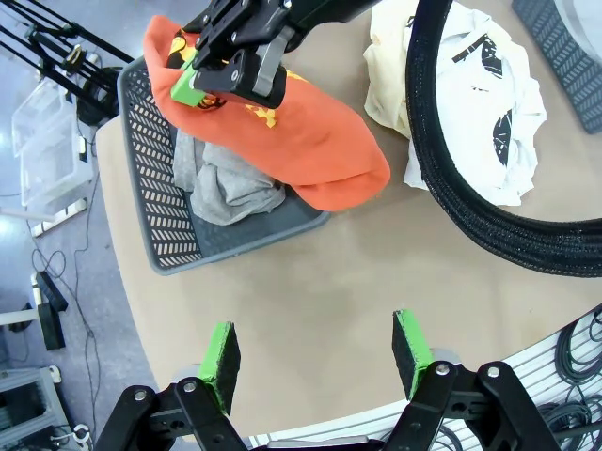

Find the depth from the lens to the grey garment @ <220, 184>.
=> 43.8 centimeters
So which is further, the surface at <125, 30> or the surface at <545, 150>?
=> the surface at <125, 30>
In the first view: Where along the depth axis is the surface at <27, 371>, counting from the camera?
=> 133.7 centimeters
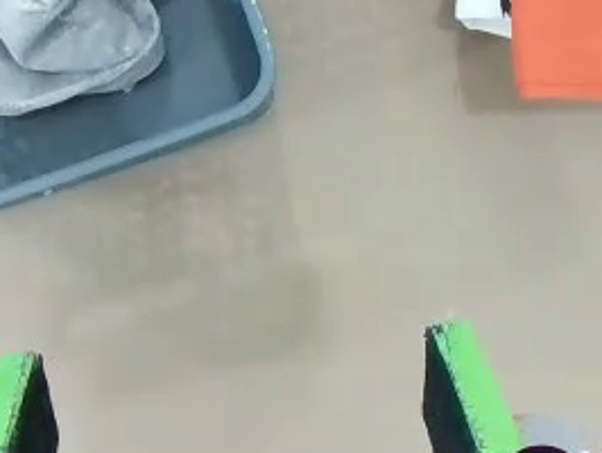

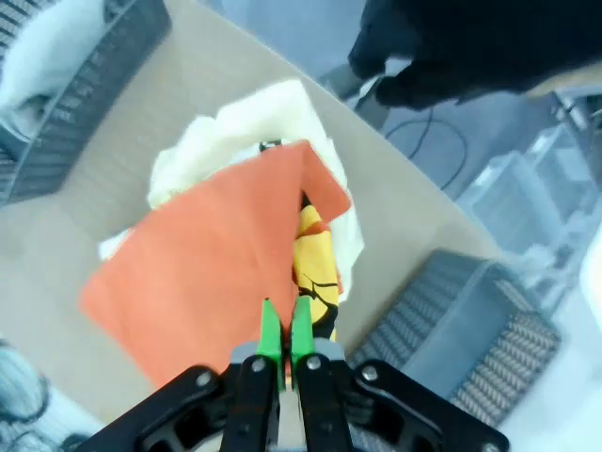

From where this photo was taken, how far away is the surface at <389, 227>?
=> 42.9 centimeters
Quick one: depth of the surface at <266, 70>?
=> 37.9 centimeters
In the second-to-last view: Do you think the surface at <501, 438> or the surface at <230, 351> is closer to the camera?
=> the surface at <501, 438>
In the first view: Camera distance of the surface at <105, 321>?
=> 150.3 centimeters
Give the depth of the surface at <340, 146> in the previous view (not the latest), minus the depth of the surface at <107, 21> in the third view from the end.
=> -123.4 centimeters
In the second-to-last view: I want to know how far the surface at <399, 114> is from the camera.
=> 46.2 centimeters
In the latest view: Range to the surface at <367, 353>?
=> 41.1 centimeters
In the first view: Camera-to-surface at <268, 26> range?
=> 13.6 centimeters
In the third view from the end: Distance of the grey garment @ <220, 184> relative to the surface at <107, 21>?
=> 215.2 centimeters
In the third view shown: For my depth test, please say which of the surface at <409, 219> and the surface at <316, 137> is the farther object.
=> the surface at <409, 219>
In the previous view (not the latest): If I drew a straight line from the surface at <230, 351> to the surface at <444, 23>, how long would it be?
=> 22.7 centimeters
